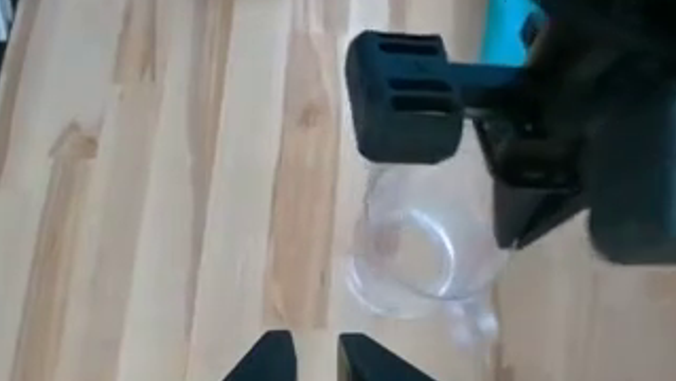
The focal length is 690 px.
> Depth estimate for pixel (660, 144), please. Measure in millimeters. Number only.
208
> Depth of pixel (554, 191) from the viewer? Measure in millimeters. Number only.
276
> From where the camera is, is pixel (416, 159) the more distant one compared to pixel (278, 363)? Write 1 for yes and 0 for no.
1
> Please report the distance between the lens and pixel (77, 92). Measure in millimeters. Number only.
514
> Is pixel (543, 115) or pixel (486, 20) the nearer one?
pixel (543, 115)
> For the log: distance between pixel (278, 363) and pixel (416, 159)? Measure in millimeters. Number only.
163
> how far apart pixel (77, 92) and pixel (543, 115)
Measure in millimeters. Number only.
377
